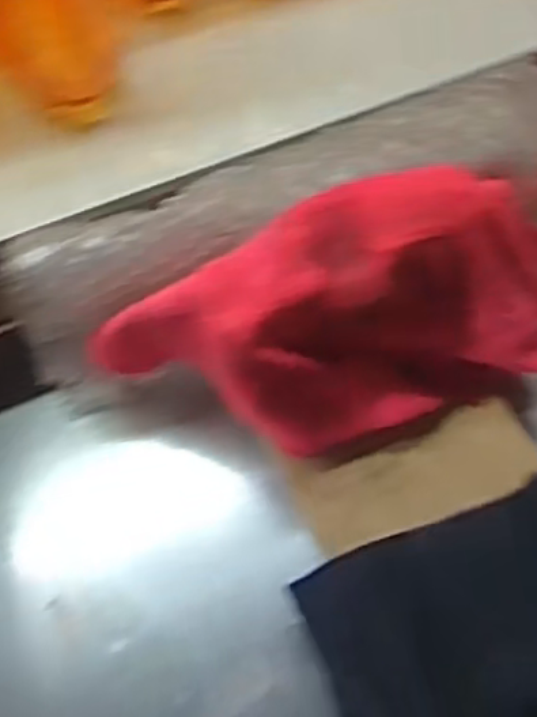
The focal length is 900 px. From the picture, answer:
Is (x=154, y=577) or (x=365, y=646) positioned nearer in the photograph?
(x=365, y=646)

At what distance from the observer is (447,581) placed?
442 millimetres

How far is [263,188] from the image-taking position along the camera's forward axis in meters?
0.414

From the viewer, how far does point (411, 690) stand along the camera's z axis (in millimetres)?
423

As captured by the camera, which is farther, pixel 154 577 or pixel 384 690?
pixel 154 577

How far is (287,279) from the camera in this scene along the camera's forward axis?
388 millimetres

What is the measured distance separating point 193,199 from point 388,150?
9.6cm

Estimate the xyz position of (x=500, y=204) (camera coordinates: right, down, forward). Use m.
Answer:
(0.104, -0.069, 0.399)

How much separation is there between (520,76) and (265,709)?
1.098ft

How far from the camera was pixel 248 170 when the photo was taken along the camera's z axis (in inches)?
16.88

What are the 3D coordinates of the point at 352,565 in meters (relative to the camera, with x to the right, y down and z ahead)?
(0.040, 0.096, 0.442)

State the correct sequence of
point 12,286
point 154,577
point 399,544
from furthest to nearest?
point 154,577 → point 399,544 → point 12,286

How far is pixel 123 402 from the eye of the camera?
538 millimetres

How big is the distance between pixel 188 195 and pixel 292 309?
74 millimetres

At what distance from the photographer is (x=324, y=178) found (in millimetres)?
420

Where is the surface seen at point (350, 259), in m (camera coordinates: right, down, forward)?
(0.036, -0.044, 0.396)

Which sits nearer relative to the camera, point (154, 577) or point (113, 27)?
point (113, 27)

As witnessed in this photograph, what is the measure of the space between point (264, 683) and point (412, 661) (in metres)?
0.079

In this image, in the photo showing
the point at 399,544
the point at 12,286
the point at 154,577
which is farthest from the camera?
the point at 154,577

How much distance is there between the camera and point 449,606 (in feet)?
1.441

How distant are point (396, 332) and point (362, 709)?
0.176 meters

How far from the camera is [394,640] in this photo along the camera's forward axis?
1.413 ft

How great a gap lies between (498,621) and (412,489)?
76mm
